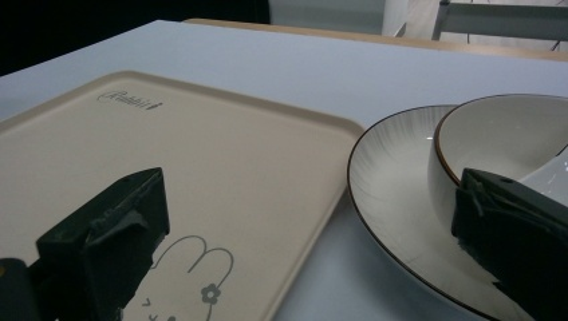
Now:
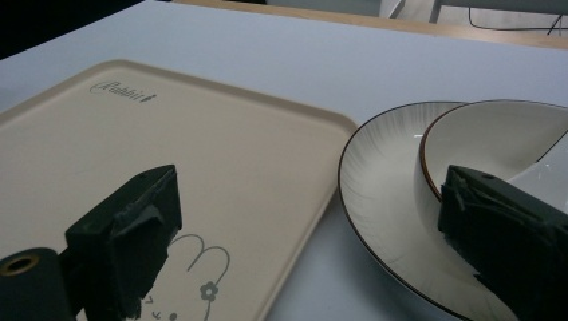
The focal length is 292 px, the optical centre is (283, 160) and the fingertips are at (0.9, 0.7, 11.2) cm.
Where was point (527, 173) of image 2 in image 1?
[544, 169]
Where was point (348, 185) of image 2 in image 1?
[358, 185]
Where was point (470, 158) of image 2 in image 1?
[484, 157]
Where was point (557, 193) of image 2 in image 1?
out of view
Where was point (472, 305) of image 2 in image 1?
[497, 308]
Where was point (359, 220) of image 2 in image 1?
[371, 220]
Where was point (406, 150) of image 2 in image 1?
[416, 152]
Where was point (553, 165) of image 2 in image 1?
out of view
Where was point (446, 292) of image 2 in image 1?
[469, 293]
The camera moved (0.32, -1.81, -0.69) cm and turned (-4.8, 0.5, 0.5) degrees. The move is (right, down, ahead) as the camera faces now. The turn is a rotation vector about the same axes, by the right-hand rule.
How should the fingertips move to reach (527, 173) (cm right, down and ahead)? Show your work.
In image 1: (544, 169)
Lens distortion: small
With the camera's turn undone = (544, 169) rotated by (4.8, -0.5, -0.5) degrees = (540, 142)
Disparity in y = 142 - 173 = -31 px
Pixels from centre = 142 - 160 = -18 px
Depth = (focal length * move down - pixels from centre * move ahead) / disparity = (292 * (-1.81) - (-18) * (-0.69)) / (-31) = (-528.52 - 12.42) / (-31) = -540.94 / (-31) = 17.4 cm
Right of the camera ≈ 14.7 cm
Down from the camera ≈ 0.8 cm
Offset = (right, down, depth) - fingertips = (14.7, 0.8, 17.4) - (0.9, 0.7, 11.2) = (13.8, 0.1, 6.2) cm
If I closed now, would that point be between the fingertips? no
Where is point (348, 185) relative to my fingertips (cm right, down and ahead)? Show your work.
In image 1: (358, 185)
Lens distortion: small
With the camera's turn undone = (358, 185) rotated by (4.8, -0.5, -0.5) degrees = (355, 160)
Disparity in y = 160 - 185 = -25 px
Pixels from centre = 160 - 160 = 0 px
Depth = (focal length * move down - pixels from centre * move ahead) / disparity = (292 * (-1.81) - 0 * (-0.69)) / (-25) = (-528.52 - 0) / (-25) = -528.52 / (-25) = 21.1 cm
Right of the camera = (x - centre x) * depth / focal length = (348 - 283) * 21.1 / 292 = 4.7 cm
Down from the camera = (y - centre y) * depth / focal length = (185 - 160) * 21.1 / 292 = 1.8 cm
Offset = (right, down, depth) - fingertips = (4.7, 1.8, 21.1) - (0.9, 0.7, 11.2) = (3.8, 1.1, 9.9) cm
If I closed now, would that point be between the fingertips? no
